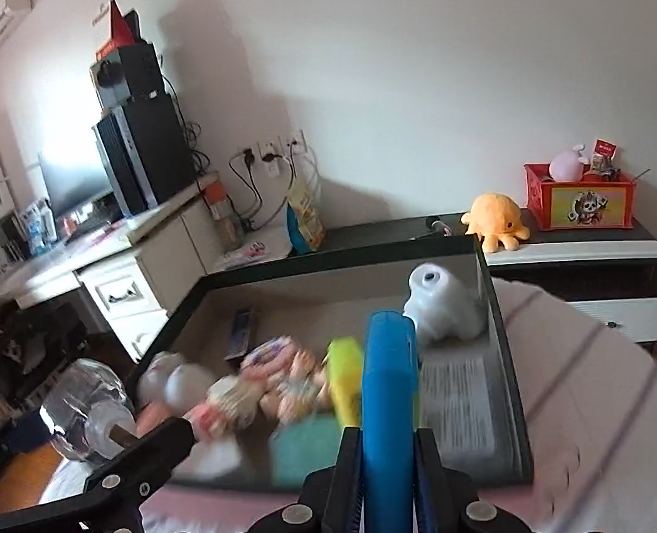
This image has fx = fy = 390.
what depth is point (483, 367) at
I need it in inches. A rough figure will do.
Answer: 8 in.
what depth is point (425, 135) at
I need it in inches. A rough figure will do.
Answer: 48 in.
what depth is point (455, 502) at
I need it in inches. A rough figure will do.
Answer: 3 in.
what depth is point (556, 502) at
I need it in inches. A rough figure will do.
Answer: 6 in.
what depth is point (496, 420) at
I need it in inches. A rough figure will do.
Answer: 7 in.
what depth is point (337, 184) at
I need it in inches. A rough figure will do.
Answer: 54 in.
